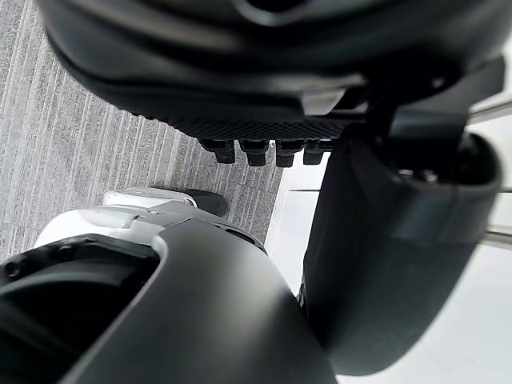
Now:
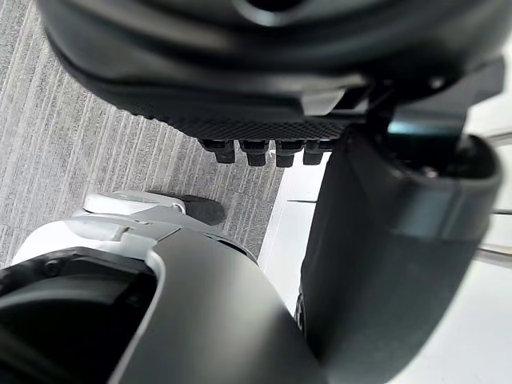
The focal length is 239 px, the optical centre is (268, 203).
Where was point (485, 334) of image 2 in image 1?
[478, 320]
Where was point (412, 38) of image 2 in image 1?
on the gripper
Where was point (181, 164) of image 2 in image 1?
[182, 158]
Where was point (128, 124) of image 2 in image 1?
[127, 121]
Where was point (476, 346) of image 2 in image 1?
[469, 334]
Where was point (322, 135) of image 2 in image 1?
on the gripper
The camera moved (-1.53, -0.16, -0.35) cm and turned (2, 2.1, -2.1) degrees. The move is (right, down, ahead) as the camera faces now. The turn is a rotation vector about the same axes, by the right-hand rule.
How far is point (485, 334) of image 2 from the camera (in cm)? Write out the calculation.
Match in image 1: (478, 320)
Lens distortion: small
Without the rotation = (478, 320) rotated by (-2, -2.1, 2.1) degrees = (462, 334)
Disparity in x = 462 - 485 = -23 px
Pixels from centre = 462 - 268 = 194 px
Depth = (focal length * move right - pixels from centre * move ahead) / disparity = (239 * (-1.53) - 194 * (-0.35)) / (-23) = (-365.67 - (-67.9)) / (-23) = -297.77 / (-23) = 12.9 cm
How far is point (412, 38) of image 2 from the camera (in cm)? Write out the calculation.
Match in image 1: it moves with the camera, so can't triangulate
Depth: about 4.3 cm
